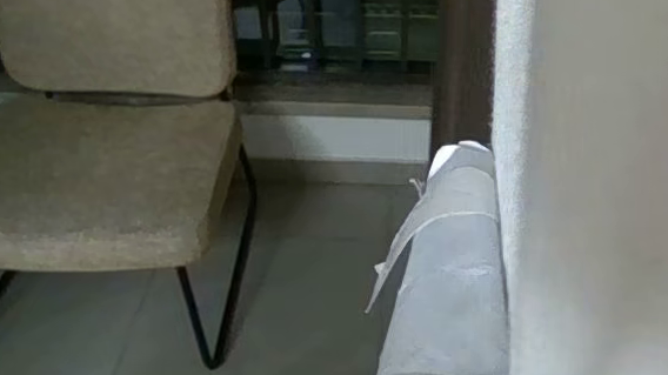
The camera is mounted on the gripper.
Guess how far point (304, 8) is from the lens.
2.17 metres
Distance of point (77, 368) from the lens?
1.83 metres
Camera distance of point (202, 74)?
1.95 metres
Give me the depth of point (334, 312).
1.92 metres
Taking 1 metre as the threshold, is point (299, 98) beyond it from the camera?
yes
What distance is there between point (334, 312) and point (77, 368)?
0.61 metres
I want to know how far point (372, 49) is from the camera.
2.22 metres
